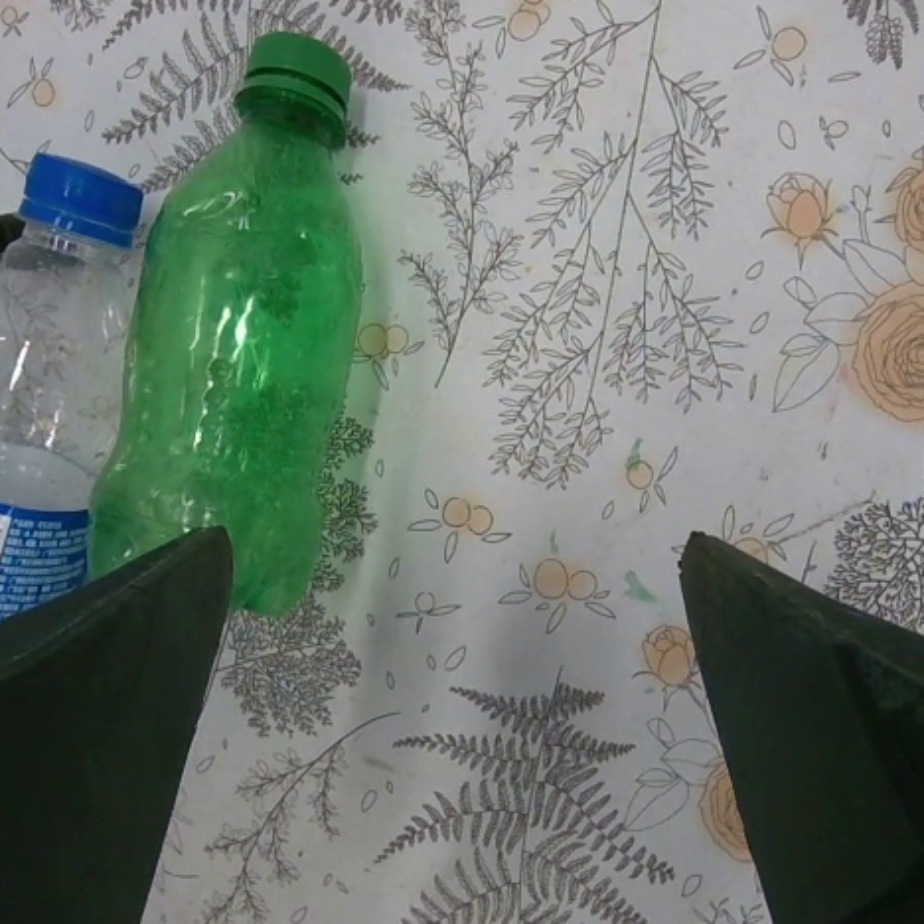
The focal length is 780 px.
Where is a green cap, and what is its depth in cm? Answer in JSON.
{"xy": [297, 64], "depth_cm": 21.3}
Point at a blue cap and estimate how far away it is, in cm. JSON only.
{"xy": [77, 198], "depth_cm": 21.2}
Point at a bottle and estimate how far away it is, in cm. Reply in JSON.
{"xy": [249, 297], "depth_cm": 19.5}
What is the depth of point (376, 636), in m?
0.26
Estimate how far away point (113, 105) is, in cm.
25.2
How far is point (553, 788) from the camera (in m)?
0.25
